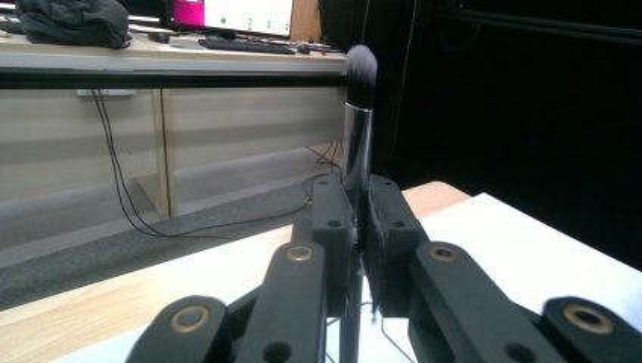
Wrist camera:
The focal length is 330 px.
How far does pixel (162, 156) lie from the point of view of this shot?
54.4 in.
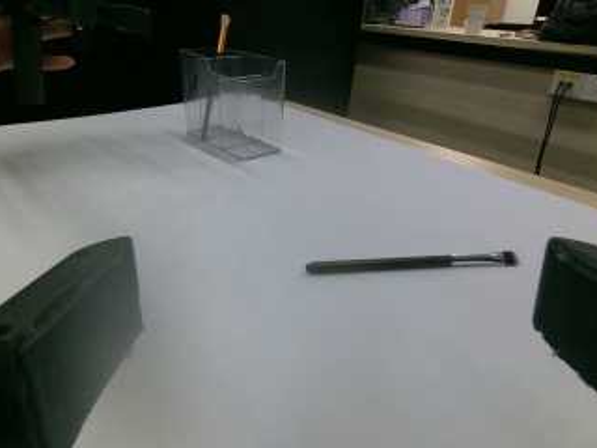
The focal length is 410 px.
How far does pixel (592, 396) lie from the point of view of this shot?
7.5 in.
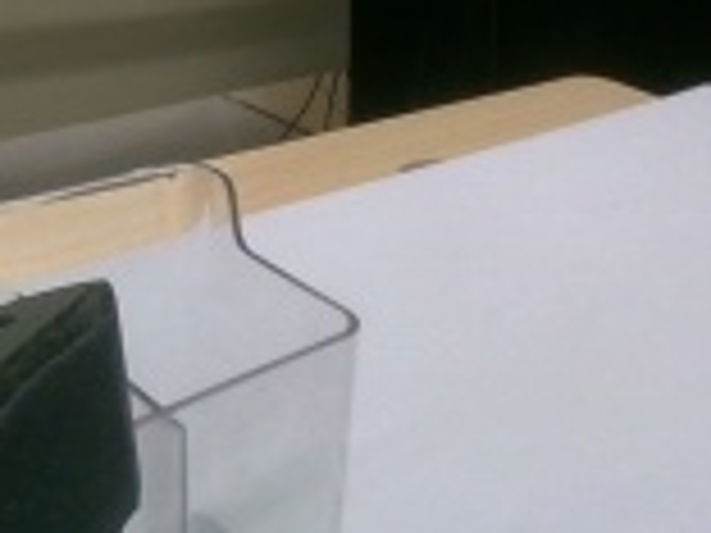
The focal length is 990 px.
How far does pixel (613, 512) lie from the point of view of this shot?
11.1 in.
